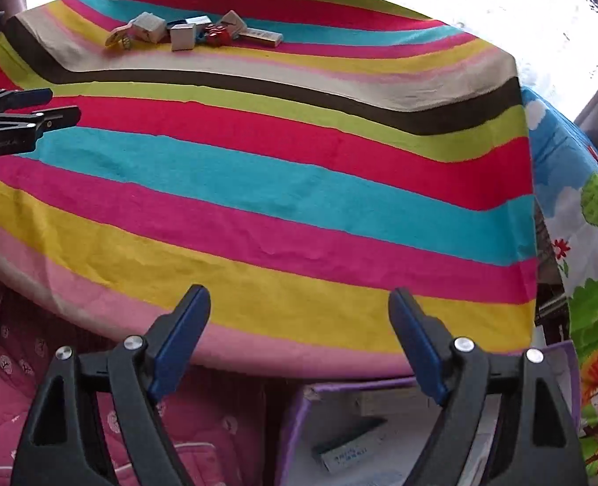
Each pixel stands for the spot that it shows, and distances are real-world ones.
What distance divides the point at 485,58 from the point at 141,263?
0.450m

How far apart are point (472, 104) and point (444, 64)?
9.6cm

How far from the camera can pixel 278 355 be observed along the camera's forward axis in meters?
0.149

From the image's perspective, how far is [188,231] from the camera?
0.587 ft

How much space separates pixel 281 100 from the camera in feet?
0.922

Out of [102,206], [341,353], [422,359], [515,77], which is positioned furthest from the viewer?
[515,77]

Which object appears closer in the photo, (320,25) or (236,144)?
(236,144)

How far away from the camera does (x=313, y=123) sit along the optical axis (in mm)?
266

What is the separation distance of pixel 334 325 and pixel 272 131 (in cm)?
18.6

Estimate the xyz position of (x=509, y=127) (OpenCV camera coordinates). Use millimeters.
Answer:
(233, -119, 212)

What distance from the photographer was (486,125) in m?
0.239

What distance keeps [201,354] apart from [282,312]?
56mm

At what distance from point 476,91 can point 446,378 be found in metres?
0.344

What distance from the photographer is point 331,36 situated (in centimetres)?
38.3

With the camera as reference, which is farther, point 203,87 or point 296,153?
point 203,87

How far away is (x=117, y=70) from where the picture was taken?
0.289m

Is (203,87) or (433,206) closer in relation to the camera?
(433,206)

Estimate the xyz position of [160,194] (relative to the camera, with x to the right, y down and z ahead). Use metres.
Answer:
(-0.108, -0.036, 0.190)

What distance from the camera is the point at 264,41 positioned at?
37.1cm

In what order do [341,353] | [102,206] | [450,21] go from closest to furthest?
[341,353] → [102,206] → [450,21]

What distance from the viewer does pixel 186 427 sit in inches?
6.02

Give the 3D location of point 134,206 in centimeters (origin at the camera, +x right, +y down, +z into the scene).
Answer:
(-12.7, -2.5, 18.0)

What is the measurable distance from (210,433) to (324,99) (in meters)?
0.362
